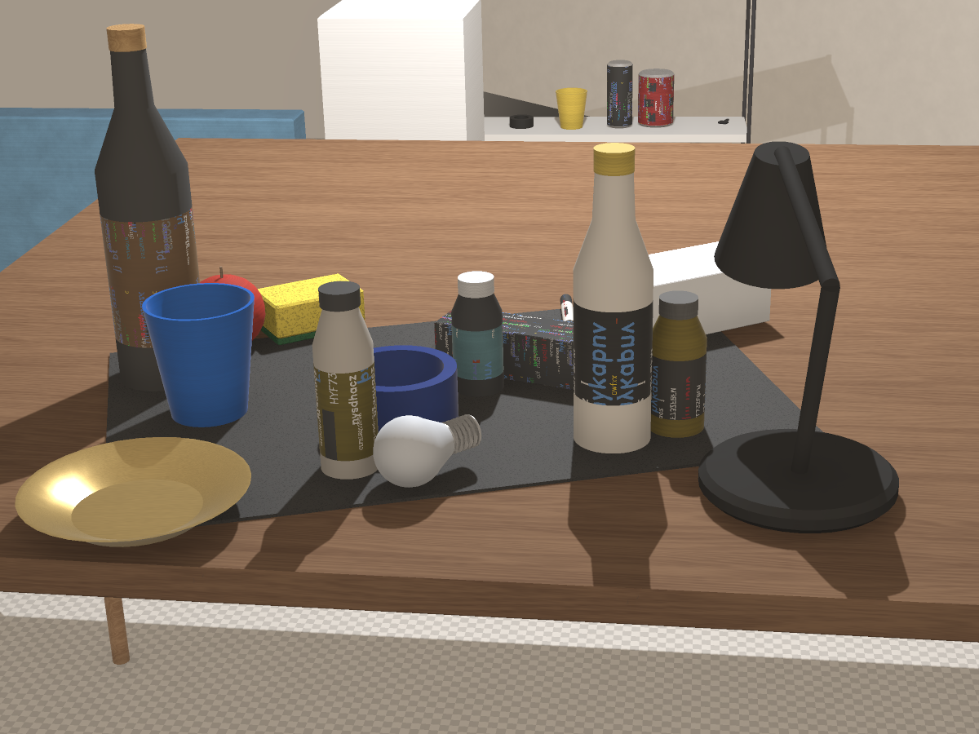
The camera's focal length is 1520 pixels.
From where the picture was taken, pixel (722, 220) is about one hundred seventy-two centimetres away.
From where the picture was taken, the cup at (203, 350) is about one hundred nineteen centimetres away.
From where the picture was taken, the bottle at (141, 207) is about one hundred twenty-three centimetres away.
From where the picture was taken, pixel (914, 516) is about one hundred six centimetres away.
